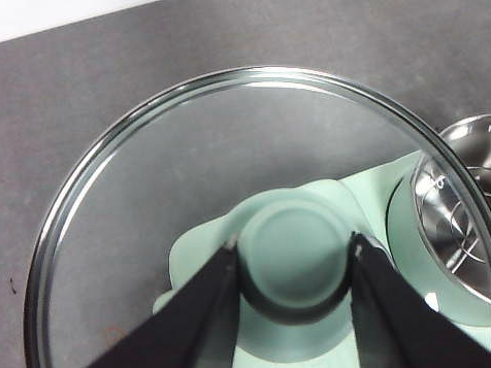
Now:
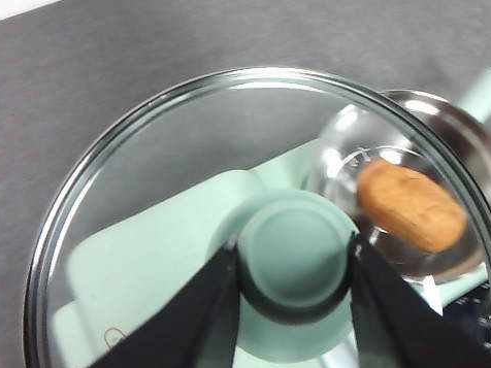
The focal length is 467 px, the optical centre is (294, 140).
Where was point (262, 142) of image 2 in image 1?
[343, 154]
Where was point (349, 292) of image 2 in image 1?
on the gripper
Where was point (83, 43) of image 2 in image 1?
[177, 44]
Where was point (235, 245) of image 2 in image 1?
on the gripper
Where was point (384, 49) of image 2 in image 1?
[468, 72]
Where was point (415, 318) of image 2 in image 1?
on the gripper
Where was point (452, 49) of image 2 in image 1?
out of view
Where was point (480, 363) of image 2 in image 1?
on the gripper
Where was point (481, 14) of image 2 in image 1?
out of view
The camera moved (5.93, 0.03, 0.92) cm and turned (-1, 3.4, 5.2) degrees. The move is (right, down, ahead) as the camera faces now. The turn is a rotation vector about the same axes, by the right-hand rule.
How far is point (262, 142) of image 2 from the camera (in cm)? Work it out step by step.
In image 1: (343, 154)
Lens distortion: small
With the camera's turn undone = (343, 154) rotated by (1, -3.4, -5.2) degrees = (316, 143)
Shift in x = 316 - 262 = 54 px
Pixels from centre = 316 - 294 = 22 px
Depth = (focal length × move right - pixels from centre × move ahead) / shift = (467 × 5.93 - 22 × 0.92) / 54 = (2769.31 - 20.24) / 54 = 2749.07 / 54 = 50.9 cm
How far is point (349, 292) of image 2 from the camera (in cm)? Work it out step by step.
In image 1: it moves with the camera, so can't triangulate
Depth by eye ≈ 10.8 cm
